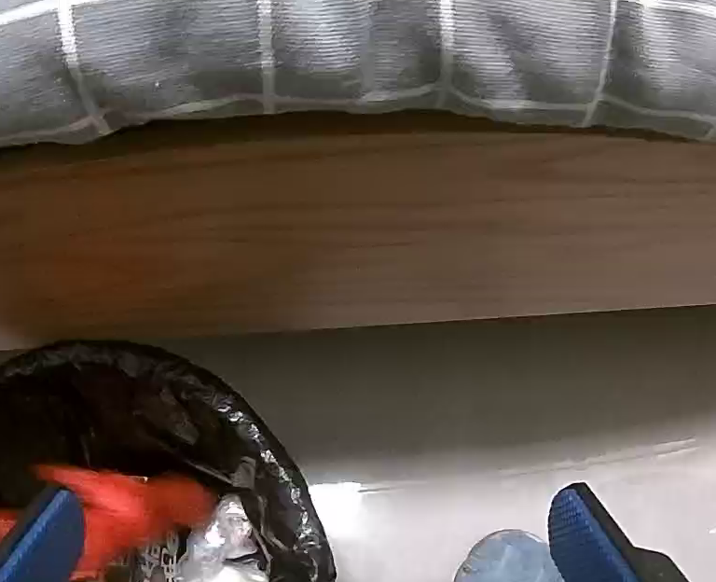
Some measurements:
Operator: Compute the depth of pixel (561, 419) in camera coordinates.
A: 20.4cm
B: 12.2cm
C: 57.5cm
D: 34.3cm
Robot: C
Operator: What's the depth of pixel (540, 567) in this frame?
A: 93.2cm
B: 46.2cm
Robot: B
Operator: Taking pixel (311, 279) as the closer one, how much farther is pixel (74, 453)?
A: 15.3cm
B: 21.6cm
C: 10.9cm
D: 30.4cm
Robot: C
Operator: If I'm looking through this camera, how far away is pixel (70, 412)?
A: 23.7cm
B: 35.4cm
Robot: B
Operator: Give me the range from the camera to pixel (370, 274).
A: 17.1cm
B: 27.8cm
Robot: B
Operator: distance from camera to pixel (247, 259)?
A: 25.6cm
B: 49.4cm
C: 95.6cm
Robot: A
